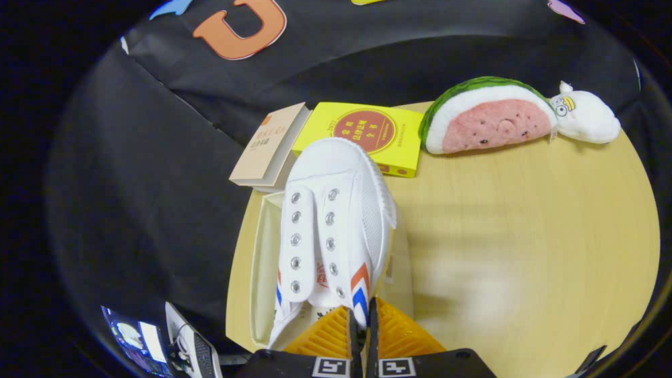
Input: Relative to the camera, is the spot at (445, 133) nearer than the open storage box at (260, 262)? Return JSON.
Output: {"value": false}
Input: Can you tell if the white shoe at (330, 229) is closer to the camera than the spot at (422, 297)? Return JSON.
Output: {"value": true}
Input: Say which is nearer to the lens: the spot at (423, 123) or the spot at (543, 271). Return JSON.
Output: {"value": "spot at (543, 271)"}
